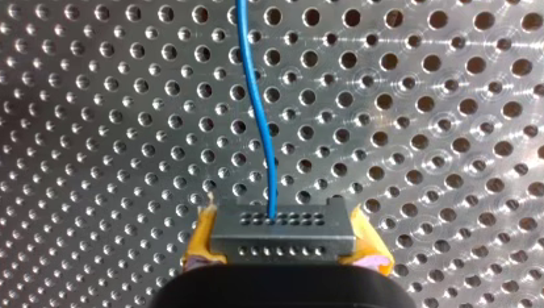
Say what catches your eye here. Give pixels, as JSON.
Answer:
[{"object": "blue cable", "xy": [259, 109]}, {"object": "grey connector", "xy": [283, 229]}]

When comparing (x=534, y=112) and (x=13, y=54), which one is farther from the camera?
(x=13, y=54)

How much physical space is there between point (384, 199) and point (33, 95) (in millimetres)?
230

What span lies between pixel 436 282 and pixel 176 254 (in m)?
0.17

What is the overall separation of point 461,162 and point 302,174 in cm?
8.5

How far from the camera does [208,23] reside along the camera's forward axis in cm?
21.6

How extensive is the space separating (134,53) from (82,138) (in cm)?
7.1

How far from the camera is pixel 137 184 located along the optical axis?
263 millimetres

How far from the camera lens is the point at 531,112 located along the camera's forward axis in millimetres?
191

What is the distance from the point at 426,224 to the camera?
225 millimetres

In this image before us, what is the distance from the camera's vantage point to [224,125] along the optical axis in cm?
23.3

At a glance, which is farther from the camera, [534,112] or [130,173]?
[130,173]

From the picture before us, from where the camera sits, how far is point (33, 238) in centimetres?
30.2

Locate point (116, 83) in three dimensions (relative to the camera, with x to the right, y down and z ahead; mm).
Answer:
(-96, -43, 247)

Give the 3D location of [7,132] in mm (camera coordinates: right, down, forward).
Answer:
(-182, -15, 275)

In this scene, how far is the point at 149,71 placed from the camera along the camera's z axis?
23.4 cm

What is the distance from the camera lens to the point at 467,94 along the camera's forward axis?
0.642ft

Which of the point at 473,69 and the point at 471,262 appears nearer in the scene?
the point at 473,69
